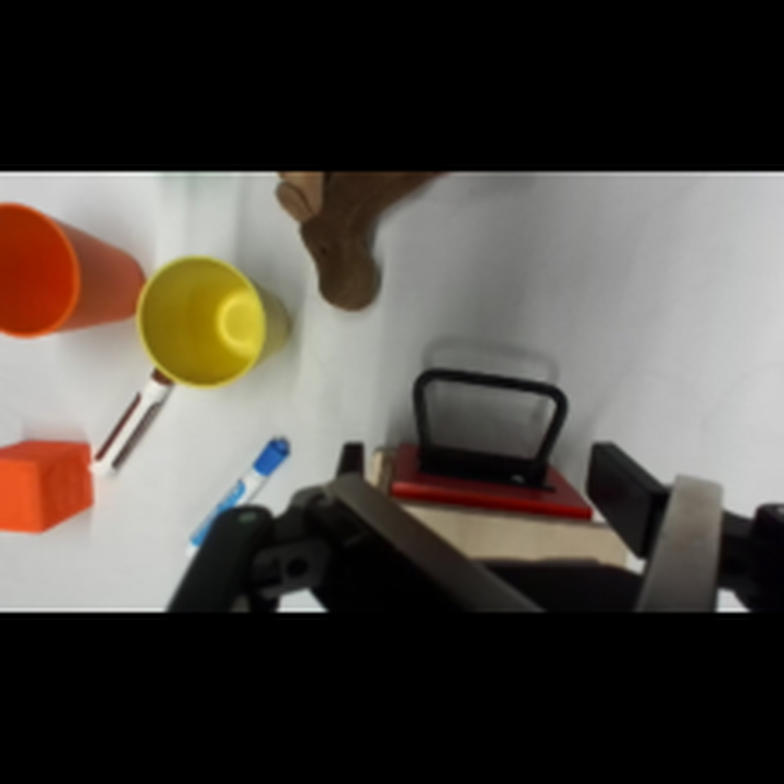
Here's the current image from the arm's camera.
**Question:** Judging from the image, how far is the orange cup @ (54, 274) from the orange block @ (43, 484)?
**Answer:** 0.158 m

**Question:** For my lab report, what is the width of the yellow cup @ (201, 323)?
**Answer:** 0.094 m

**Question:** Tell me the distance from the viewpoint to the yellow cup @ (201, 323).
**Answer:** 0.313 m

